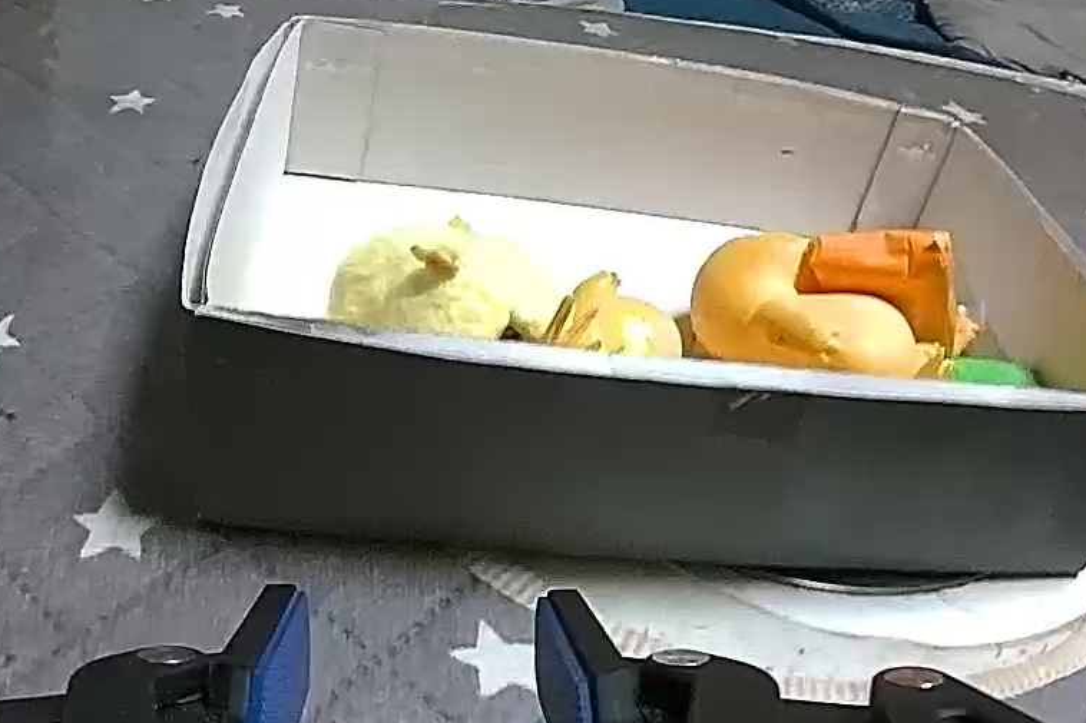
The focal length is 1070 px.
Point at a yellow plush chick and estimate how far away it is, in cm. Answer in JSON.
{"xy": [452, 282], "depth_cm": 27.7}
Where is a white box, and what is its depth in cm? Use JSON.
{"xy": [356, 126], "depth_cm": 40.2}
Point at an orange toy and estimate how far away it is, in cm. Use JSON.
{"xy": [904, 269], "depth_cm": 30.5}
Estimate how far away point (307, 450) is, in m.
0.26
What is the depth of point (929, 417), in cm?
24.6
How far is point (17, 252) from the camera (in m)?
0.37
